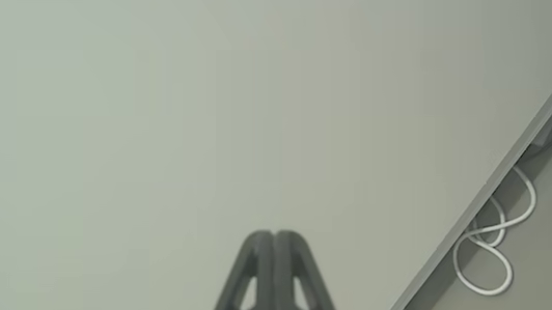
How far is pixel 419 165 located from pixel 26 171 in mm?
562

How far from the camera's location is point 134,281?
810 millimetres

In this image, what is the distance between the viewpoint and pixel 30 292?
2.667 feet

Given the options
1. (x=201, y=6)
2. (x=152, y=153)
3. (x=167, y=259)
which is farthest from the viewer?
(x=167, y=259)

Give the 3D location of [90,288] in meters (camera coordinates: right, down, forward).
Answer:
(-0.307, 0.220, 0.814)

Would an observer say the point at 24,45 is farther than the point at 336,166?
No

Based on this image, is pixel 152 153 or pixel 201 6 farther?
pixel 152 153

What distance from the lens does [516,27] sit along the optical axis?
660 mm

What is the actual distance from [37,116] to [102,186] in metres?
0.126

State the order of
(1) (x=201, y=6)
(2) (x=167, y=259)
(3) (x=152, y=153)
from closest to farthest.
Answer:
(1) (x=201, y=6) → (3) (x=152, y=153) → (2) (x=167, y=259)

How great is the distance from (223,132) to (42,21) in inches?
10.14

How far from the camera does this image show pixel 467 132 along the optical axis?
0.720 m

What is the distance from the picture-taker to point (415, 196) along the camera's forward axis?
2.499ft

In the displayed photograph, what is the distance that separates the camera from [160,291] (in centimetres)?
82.2

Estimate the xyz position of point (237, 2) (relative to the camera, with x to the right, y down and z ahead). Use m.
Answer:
(-0.047, -0.181, 0.633)

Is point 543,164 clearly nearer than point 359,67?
No

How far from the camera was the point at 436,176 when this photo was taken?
2.457 ft

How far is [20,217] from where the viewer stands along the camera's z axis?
2.455ft

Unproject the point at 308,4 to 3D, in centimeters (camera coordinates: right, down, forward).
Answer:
(3.9, -18.0, 63.7)

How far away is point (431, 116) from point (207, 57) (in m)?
0.312

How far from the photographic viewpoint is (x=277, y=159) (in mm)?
724

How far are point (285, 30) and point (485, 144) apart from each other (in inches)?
12.93

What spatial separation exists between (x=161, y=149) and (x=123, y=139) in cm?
5.2
